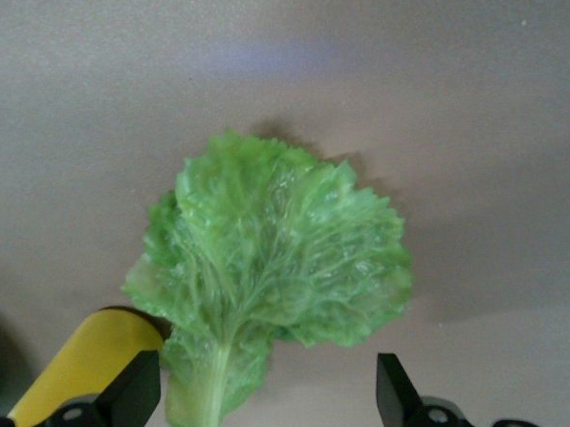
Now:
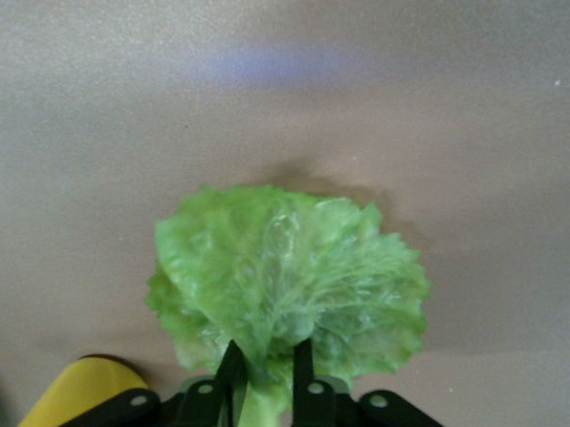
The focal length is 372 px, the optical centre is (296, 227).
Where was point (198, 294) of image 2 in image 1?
[206, 230]
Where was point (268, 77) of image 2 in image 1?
[264, 29]
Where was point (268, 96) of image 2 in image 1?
[264, 47]
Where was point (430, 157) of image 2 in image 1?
[414, 99]
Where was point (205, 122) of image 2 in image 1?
[207, 74]
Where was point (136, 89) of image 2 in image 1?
[143, 44]
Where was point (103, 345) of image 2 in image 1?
[119, 297]
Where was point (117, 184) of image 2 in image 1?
[127, 138]
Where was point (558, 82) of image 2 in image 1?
[527, 23]
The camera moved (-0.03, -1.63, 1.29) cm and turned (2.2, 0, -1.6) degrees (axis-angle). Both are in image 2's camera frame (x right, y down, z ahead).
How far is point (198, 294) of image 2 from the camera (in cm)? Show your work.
Same point in image 1: (206, 230)
Lens distortion: small
With the camera's turn undone = (206, 230) rotated by (-2.2, 0, 1.6) degrees = (206, 242)
Disparity in y = 242 - 294 = -52 px
Pixels from centre = 242 - 227 = 15 px
Depth = (focal length · move down - pixels from centre · move ahead) / disparity = (372 · (-1.63) - 15 · 1.29) / (-52) = (-606.36 - 19.35) / (-52) = -625.71 / (-52) = 12.0 cm
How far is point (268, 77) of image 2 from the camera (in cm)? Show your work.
Same point in image 1: (264, 29)
Lens distortion: small
With the camera's turn undone = (264, 29) rotated by (-2.2, 0, 1.6) degrees = (270, 46)
Disparity in y = 46 - 77 = -31 px
Pixels from centre = 46 - 227 = -181 px
Depth = (focal length · move down - pixels from centre · move ahead) / disparity = (372 · (-1.63) - (-181) · 1.29) / (-31) = (-606.36 - (-233.49)) / (-31) = -372.87 / (-31) = 12.0 cm
